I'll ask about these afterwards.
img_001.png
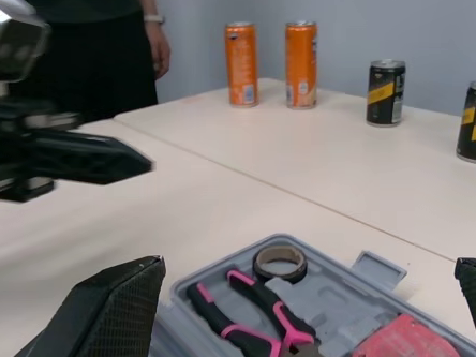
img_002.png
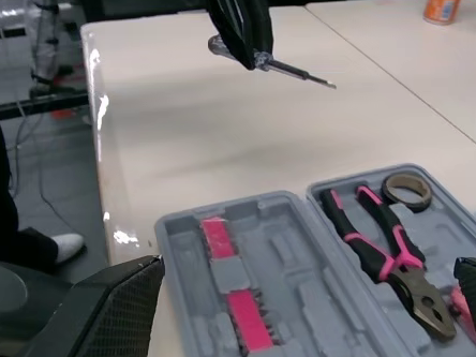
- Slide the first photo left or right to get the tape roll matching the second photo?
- right
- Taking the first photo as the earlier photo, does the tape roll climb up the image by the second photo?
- yes
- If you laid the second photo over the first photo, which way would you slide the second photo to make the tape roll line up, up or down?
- down
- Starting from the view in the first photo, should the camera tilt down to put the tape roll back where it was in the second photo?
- yes
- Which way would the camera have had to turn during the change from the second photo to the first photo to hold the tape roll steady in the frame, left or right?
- left
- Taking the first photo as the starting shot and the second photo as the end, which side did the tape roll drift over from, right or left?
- left
